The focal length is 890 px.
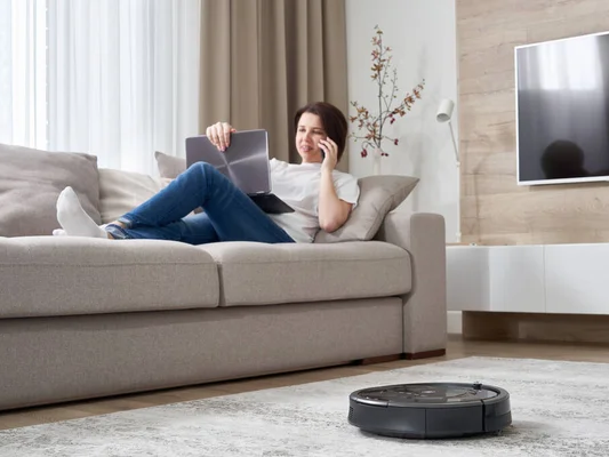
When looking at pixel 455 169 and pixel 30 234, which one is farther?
pixel 455 169

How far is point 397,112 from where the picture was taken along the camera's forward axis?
5.04 m

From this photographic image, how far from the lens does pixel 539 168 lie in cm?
433

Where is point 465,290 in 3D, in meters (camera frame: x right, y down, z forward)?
(0.79, 0.30, 4.34)

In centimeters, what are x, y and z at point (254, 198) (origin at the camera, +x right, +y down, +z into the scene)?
(-19, -11, 335)

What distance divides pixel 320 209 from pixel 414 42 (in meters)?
2.07

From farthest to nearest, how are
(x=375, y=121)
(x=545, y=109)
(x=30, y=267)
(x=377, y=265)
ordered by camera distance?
(x=375, y=121), (x=545, y=109), (x=377, y=265), (x=30, y=267)

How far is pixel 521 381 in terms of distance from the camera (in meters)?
2.60

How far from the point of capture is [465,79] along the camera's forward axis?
464cm

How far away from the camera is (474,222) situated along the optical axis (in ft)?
15.0

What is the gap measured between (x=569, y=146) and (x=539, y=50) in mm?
506

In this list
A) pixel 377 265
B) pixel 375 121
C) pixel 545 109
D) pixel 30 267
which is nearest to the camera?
pixel 30 267

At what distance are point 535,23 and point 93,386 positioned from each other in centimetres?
302

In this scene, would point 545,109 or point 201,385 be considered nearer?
point 201,385

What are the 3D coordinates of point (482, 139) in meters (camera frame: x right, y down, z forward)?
(0.92, -0.46, 4.56)

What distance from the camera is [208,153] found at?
3.36 m

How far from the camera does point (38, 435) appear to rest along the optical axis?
1.88 metres

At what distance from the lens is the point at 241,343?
9.11 feet

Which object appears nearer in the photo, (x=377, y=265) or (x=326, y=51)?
(x=377, y=265)

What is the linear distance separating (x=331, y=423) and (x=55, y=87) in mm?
2697

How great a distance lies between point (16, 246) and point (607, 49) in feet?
9.83

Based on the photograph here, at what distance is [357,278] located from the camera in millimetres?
3179

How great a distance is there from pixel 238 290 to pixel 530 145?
7.16ft
